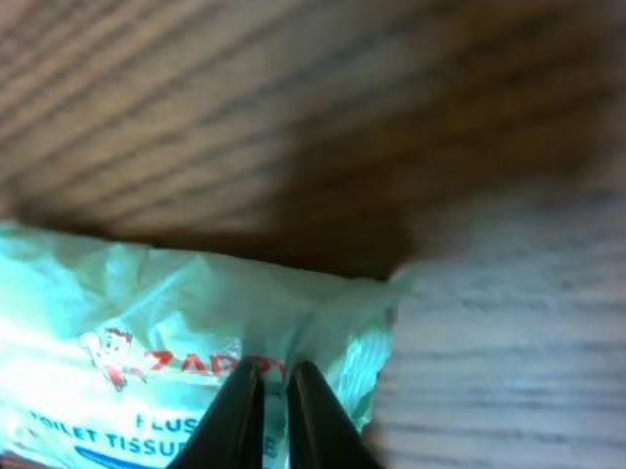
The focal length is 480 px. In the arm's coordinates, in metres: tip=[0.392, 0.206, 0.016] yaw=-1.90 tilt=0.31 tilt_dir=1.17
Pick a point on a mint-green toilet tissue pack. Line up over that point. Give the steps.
Mint-green toilet tissue pack: at (135, 346)
Going straight down, the gripper lands at: (275, 386)
Error right in the image ≈ -0.029 m
Error up in the image ≈ 0.006 m
Image right, in the arm's axes = (cos(yaw), sin(yaw)) = (cos(-1.90), sin(-1.90)) = (-0.323, -0.946)
Image up, in the arm's axes = (-sin(yaw), cos(yaw)) = (0.946, -0.323)
Move = error right × image right + error up × image up = -0.029 × (-0.323, -0.946) + 0.006 × (0.946, -0.323) = (0.015, 0.025) m
New position = tip + move = (0.392, 0.206) + (0.015, 0.025) = (0.407, 0.231) m
Length of the move = √(0.015² + 0.025²) = 0.029 m
Lined up already (within 0.02 m)? 0.029 ≥ 0.02, so no
